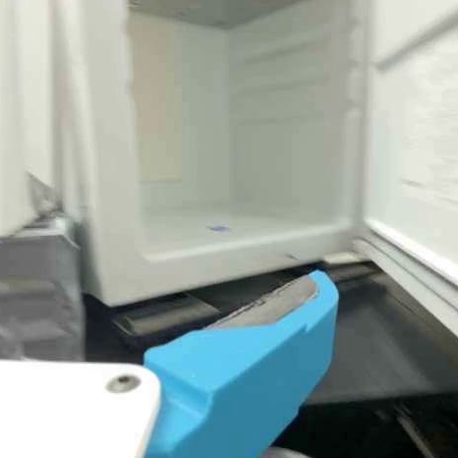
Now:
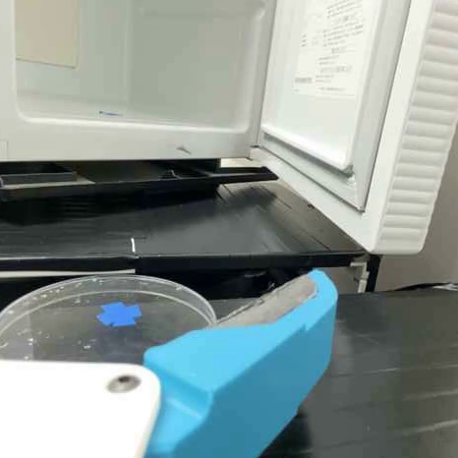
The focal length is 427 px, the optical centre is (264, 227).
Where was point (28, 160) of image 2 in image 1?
[153, 295]
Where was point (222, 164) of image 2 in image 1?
[327, 259]
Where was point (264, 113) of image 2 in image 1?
[367, 207]
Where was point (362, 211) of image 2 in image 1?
out of view
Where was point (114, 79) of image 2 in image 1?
[216, 183]
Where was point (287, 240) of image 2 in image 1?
[419, 364]
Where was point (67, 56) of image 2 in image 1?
[175, 170]
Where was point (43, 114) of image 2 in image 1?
[163, 247]
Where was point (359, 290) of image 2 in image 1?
out of view
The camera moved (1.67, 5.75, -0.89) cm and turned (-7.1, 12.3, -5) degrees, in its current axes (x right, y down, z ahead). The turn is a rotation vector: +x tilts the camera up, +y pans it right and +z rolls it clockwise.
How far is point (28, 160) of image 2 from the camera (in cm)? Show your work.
Match in image 1: (153, 295)
Lens distortion: small
Corrected for the turn = (153, 295) rotated by (7.1, -12.3, 5) degrees = (46, 230)
Parallax in y = 230 - 160 = 70 px
Pixels from centre = 230 - 227 = 3 px
Depth = (focal length * move down - pixels from centre * move ahead) / parallax = (427 * 5.75 - 3 * (-0.89)) / 70 = (2455.25 - (-2.67)) / 70 = 2457.92 / 70 = 35.1 cm
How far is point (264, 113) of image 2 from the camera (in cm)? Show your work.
Match in image 1: (367, 207)
Lens distortion: small
Corrected for the turn = (367, 207) rotated by (7.1, -12.3, 5) degrees = (278, 160)
Parallax in y = 160 - 113 = 47 px
Pixels from centre = 160 - 227 = -67 px
Depth = (focal length * move down - pixels from centre * move ahead) / parallax = (427 * 5.75 - (-67) * (-0.89)) / 47 = (2455.25 - 59.63) / 47 = 2395.62 / 47 = 51.0 cm
